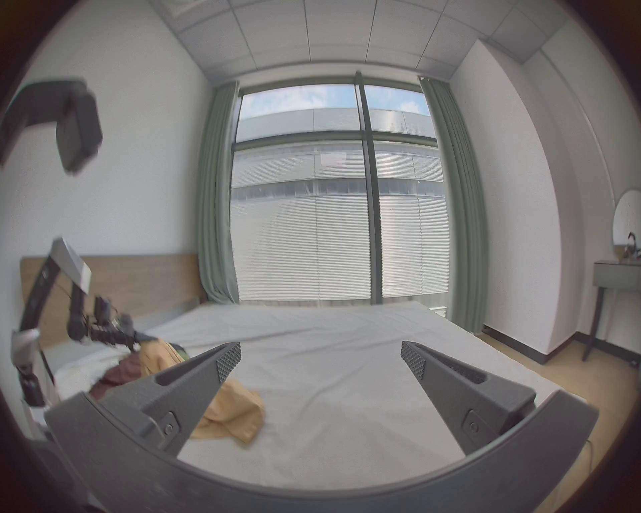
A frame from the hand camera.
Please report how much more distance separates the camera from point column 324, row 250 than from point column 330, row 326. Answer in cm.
54
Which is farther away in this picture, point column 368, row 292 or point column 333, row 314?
point column 368, row 292
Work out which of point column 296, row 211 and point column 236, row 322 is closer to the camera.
point column 236, row 322
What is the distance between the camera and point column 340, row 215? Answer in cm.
157
